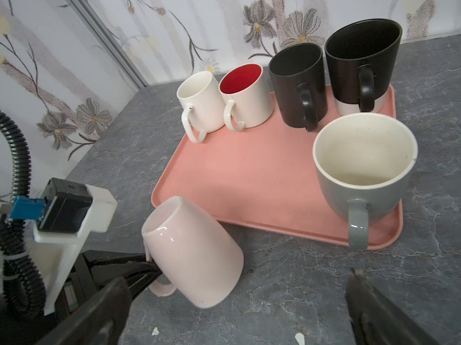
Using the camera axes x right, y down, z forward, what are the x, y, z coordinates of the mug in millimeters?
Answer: (-43, 76, 215)
